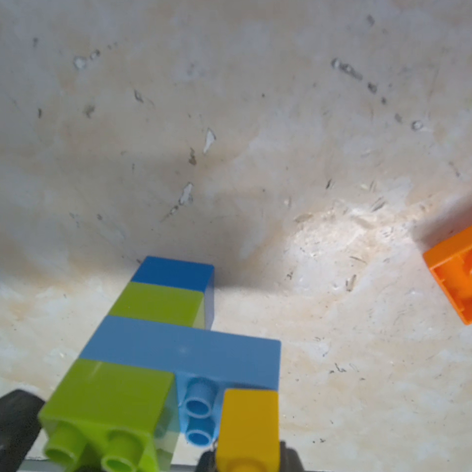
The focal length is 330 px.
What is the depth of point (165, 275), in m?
0.14
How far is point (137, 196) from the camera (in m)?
0.14
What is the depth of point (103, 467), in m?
0.09
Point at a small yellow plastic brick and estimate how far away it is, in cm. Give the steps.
Location: (249, 448)
Opposite edges: (217, 465), (278, 465)
Size in the image = 278 - 217 = 61 px
Real size: about 1.4 cm
Depth = focal length * real size / size in the image = 330 * 1.4 / 61 = 7.6 cm
